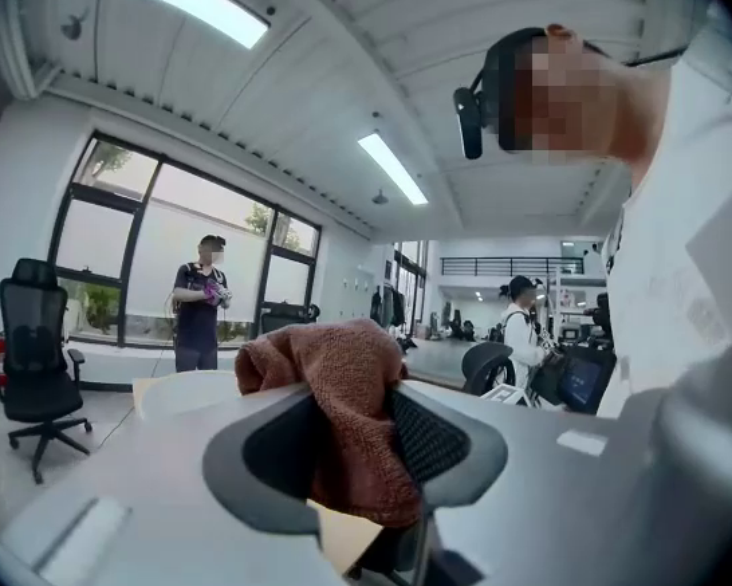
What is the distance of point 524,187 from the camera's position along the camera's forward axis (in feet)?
6.769

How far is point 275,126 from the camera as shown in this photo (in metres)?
1.597

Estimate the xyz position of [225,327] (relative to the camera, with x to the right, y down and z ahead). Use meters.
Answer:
(-1.923, 0.507, 2.421)

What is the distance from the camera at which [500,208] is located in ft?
8.861

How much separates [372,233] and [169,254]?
3724mm

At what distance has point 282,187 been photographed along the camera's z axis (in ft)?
8.091

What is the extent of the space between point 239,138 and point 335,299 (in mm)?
2571

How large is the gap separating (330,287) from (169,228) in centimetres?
239.3

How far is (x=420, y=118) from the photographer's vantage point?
4.729 ft

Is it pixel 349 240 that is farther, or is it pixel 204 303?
pixel 349 240

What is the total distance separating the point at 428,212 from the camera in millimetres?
3262

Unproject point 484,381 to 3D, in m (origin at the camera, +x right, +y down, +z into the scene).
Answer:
(0.291, 0.218, 0.443)

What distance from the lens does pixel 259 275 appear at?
107.35 inches

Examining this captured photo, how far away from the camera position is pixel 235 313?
2.472 metres

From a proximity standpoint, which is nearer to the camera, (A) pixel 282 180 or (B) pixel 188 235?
(B) pixel 188 235

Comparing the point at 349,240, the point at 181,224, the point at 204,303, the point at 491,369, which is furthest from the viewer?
the point at 349,240

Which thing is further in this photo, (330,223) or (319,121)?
(330,223)

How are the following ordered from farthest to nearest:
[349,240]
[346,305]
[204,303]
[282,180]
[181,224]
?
[349,240]
[346,305]
[282,180]
[181,224]
[204,303]

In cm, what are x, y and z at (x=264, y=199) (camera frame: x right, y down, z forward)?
(-151.0, -140.5, 262.9)

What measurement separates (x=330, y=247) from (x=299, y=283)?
84.6 centimetres

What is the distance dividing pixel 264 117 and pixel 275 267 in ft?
6.737

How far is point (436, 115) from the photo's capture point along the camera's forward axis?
1.382 metres

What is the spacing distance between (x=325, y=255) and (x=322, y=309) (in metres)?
0.947
